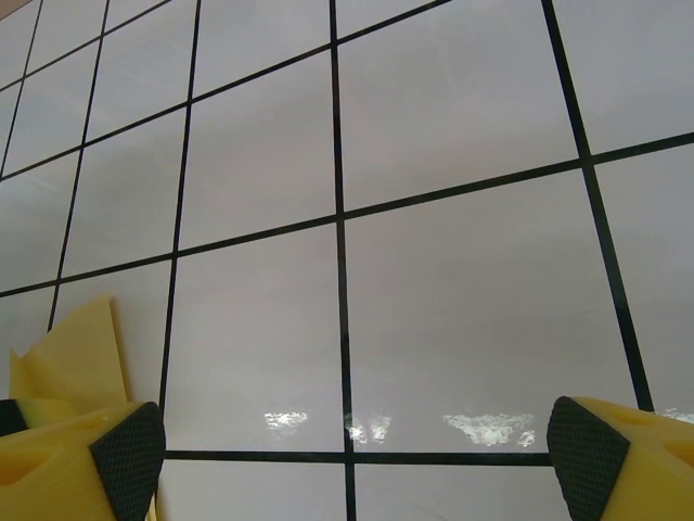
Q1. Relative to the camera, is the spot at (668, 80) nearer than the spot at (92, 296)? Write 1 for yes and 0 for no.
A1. 1

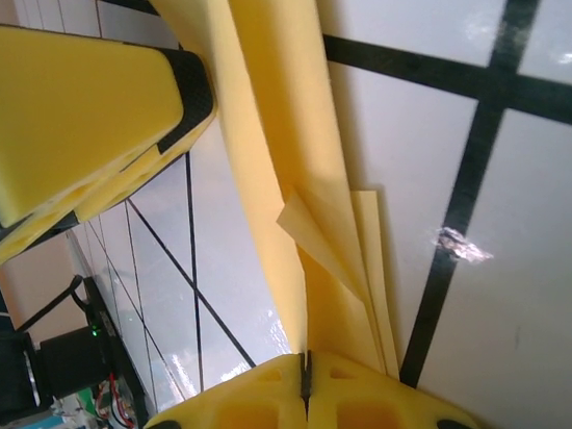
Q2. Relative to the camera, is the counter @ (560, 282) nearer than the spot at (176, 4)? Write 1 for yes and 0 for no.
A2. 1

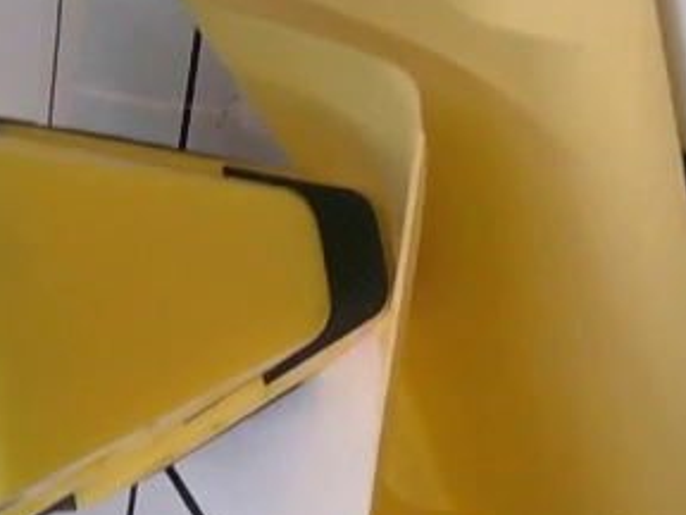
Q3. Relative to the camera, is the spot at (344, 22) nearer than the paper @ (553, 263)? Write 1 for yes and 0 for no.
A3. 0

